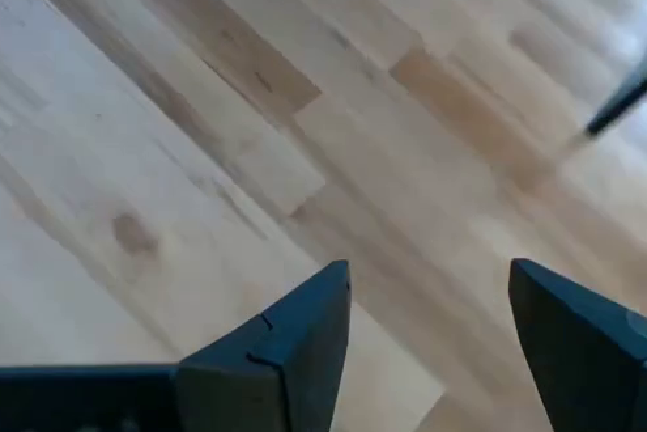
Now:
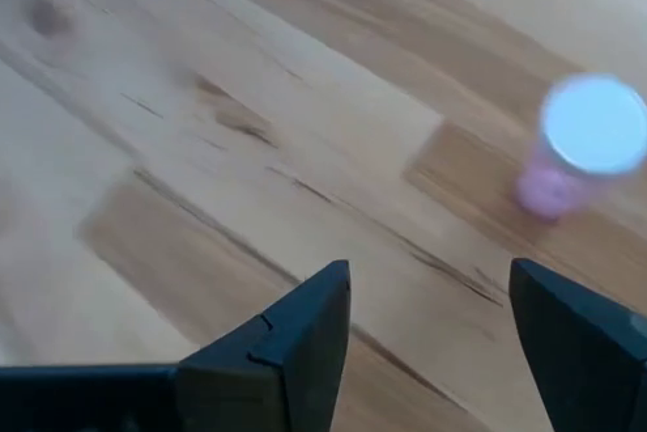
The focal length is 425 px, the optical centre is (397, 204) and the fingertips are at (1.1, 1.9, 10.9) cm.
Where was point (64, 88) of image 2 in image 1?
[137, 300]
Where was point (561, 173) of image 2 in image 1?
out of view
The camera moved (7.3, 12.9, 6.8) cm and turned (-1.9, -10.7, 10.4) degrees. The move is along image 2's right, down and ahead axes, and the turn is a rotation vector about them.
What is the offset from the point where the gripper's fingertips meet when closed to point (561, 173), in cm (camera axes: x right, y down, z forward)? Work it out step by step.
Same point in image 1: out of view, so can't triangulate
Depth ≈ 11.3 cm
Right of the camera = (x - centre x) × depth / focal length = (561 - 397) × 11.3 / 425 = 4.4 cm
Down from the camera = (y - centre y) × depth / focal length = (173 - 204) × 11.3 / 425 = -0.8 cm
From the fingertips = (right, down, depth) - fingertips = (4.4, -0.8, 11.3) - (1.1, 1.9, 10.9) = (3.3, -2.7, 0.4) cm
Between the fingers? no
